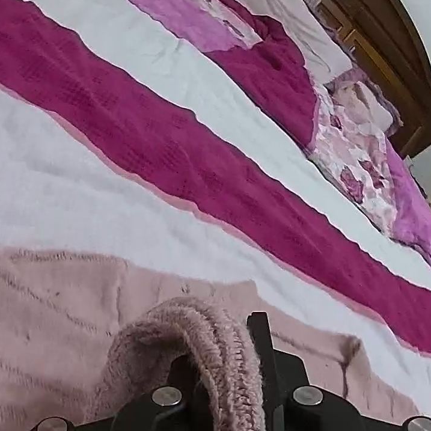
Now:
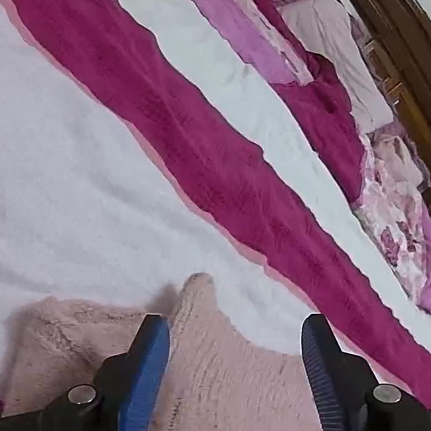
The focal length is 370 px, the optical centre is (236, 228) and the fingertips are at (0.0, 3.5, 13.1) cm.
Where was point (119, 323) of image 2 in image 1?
[47, 261]
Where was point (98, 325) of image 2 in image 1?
[30, 264]
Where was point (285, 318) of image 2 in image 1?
[219, 253]
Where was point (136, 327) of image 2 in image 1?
[61, 263]
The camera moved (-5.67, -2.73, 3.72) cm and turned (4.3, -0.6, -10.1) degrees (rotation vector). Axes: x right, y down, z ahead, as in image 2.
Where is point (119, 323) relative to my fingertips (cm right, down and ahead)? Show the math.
Same point in image 1: (47, 261)
Lens distortion: too large to triangulate
Depth ≈ 15.4 cm
Right of the camera ≈ -5.2 cm
Down from the camera ≈ 4.2 cm
Offset = (right, down, depth) - fingertips = (-5.2, 4.2, 15.4) - (0.0, 3.5, 13.1) = (-5.2, 0.7, 2.3) cm
Between the fingers? no
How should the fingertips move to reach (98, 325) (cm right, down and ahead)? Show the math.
Same point in image 1: (30, 264)
Lens distortion: too large to triangulate
Depth ≈ 14.3 cm
Right of the camera ≈ -5.8 cm
Down from the camera ≈ 4.1 cm
Offset = (right, down, depth) - fingertips = (-5.8, 4.1, 14.3) - (0.0, 3.5, 13.1) = (-5.8, 0.6, 1.2) cm
Between the fingers? no
